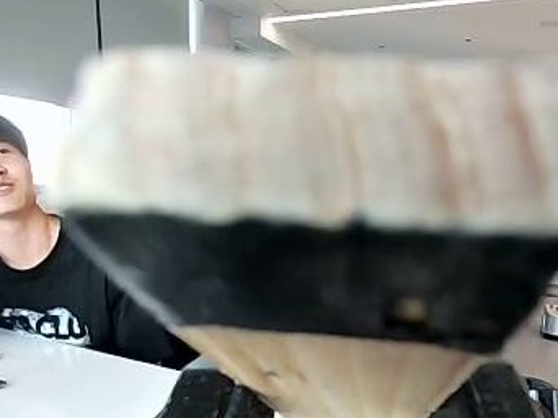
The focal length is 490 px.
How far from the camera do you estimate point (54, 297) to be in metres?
1.099

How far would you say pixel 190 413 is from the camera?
0.065 meters

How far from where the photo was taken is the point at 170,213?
0.044 meters

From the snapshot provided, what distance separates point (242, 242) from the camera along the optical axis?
0.044m

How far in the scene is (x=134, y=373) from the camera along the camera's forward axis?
2.980ft

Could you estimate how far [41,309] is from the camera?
1101 mm

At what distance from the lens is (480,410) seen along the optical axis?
61 millimetres

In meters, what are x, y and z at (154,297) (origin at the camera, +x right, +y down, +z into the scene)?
(-0.013, 0.009, 0.053)

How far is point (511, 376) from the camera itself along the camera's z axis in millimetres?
66

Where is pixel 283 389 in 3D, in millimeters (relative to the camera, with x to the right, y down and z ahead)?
(0, 25, 66)

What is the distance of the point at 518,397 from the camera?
6.2 centimetres

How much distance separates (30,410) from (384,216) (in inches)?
34.26

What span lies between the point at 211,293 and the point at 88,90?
21mm

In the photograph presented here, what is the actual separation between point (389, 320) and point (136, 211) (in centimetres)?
2.5

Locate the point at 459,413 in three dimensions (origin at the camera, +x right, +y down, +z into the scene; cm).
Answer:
(2.5, 2.9, 6.4)
